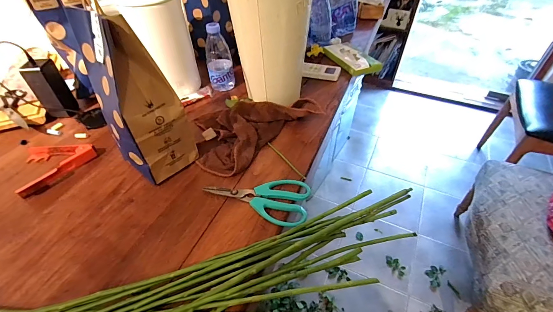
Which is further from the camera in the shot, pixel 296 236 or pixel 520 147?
pixel 520 147

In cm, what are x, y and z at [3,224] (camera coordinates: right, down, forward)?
(-45.1, 11.3, 45.8)

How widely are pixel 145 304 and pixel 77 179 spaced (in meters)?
0.317

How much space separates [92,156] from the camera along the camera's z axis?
561mm

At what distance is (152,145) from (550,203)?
1178mm

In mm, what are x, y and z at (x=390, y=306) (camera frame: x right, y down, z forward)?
(420, 555, 1053)

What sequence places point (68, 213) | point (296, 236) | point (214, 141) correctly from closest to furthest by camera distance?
point (296, 236), point (68, 213), point (214, 141)

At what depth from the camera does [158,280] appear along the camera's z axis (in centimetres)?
36.1

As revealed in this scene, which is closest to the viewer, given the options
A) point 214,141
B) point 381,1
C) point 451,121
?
point 214,141

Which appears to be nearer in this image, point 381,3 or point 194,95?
point 194,95

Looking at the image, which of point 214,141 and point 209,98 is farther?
point 209,98

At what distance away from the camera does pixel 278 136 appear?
0.603m

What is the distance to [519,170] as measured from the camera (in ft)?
3.391

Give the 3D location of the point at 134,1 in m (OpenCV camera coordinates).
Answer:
(-0.295, -0.320, 0.581)

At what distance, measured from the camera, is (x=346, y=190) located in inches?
57.69

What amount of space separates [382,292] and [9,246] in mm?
1109

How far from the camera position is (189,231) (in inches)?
17.38

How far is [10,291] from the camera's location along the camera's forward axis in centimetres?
37.5

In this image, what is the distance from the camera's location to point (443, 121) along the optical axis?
6.131 ft

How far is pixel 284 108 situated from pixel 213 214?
28.0 cm

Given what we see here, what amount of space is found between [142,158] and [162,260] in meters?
0.167

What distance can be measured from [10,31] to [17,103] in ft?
2.243

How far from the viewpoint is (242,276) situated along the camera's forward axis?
14.21 inches
